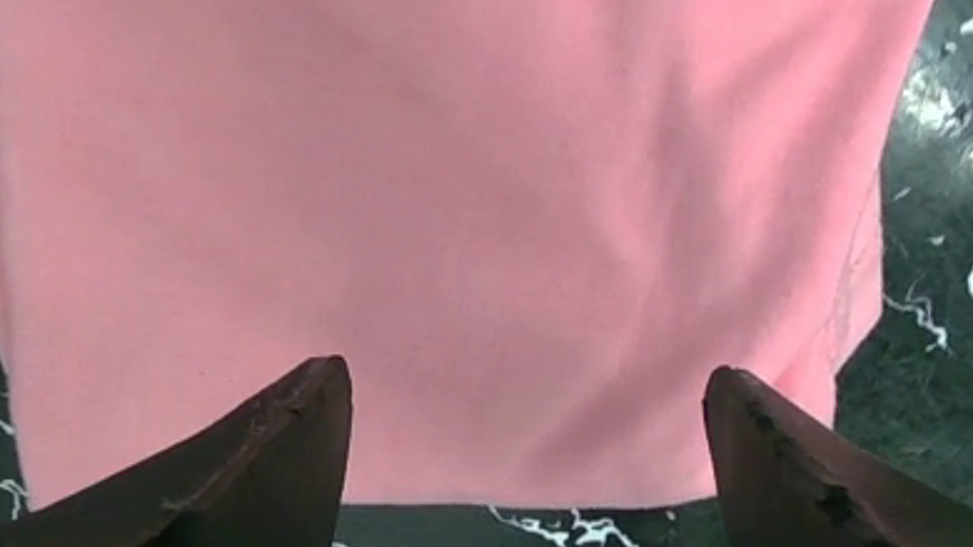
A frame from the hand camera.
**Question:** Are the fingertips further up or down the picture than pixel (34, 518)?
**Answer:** Up

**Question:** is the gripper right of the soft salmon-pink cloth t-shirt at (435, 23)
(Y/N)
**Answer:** Y

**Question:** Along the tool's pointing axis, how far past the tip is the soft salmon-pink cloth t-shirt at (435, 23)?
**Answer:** Approximately 8.0 centimetres

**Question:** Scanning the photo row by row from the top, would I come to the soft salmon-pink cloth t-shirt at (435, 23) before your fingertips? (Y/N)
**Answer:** Y

